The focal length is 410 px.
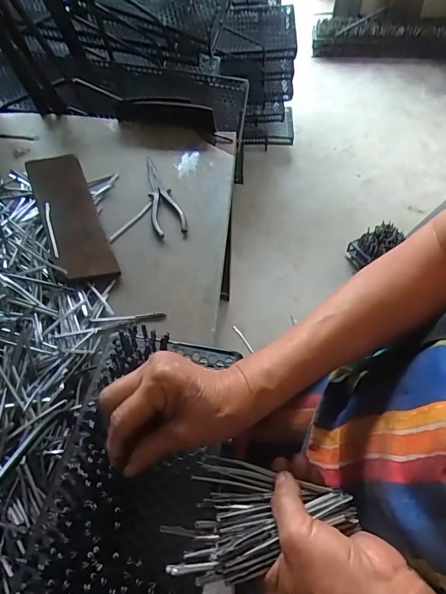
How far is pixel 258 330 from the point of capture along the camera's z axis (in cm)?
110.2

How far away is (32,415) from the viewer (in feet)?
1.447

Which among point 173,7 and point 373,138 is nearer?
point 173,7

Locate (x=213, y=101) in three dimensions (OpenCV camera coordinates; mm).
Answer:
(-21, -423, 886)

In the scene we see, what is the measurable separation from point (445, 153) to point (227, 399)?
1467 millimetres

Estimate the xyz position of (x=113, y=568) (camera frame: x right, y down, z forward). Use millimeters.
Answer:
(-79, 196, 296)

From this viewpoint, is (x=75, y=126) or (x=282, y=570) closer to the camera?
(x=282, y=570)

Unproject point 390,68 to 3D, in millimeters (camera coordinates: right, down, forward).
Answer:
(727, -994, 1783)

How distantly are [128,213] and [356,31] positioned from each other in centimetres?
166.5

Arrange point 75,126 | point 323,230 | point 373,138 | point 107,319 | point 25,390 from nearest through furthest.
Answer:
point 25,390 < point 107,319 < point 75,126 < point 323,230 < point 373,138

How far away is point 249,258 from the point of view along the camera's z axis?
1242 mm

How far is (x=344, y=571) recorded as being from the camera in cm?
24.4

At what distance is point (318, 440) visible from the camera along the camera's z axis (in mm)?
406

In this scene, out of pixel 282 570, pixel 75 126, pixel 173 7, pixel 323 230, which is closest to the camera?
pixel 282 570

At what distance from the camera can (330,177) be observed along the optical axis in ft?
4.683

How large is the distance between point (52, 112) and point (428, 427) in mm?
826

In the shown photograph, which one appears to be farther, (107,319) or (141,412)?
(107,319)

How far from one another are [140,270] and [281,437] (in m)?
0.303

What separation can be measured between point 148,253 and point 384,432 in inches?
16.30

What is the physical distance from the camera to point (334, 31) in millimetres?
1729

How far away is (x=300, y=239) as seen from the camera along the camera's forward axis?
128.1 cm

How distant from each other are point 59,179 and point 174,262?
23.0 cm

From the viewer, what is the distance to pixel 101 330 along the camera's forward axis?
53.4cm
